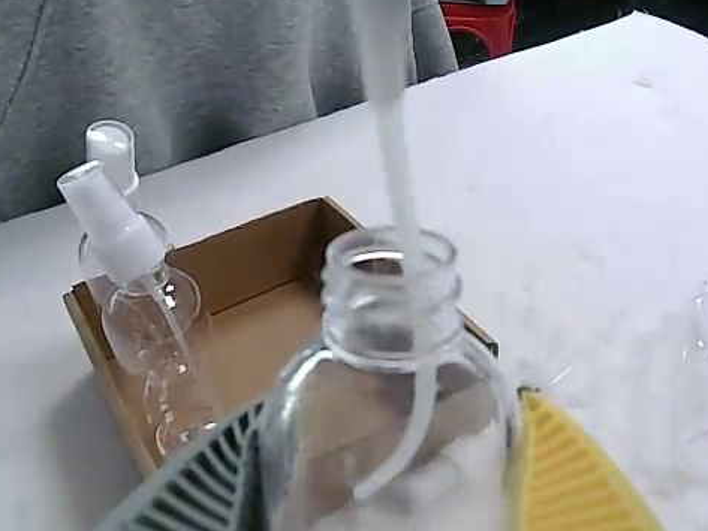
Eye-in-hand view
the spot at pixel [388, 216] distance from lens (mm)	470
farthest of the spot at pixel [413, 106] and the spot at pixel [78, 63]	spot at pixel [413, 106]
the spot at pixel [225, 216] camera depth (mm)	483
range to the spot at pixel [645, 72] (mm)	623
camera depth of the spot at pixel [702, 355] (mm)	352
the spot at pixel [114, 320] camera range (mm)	280
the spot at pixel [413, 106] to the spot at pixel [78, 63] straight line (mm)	274
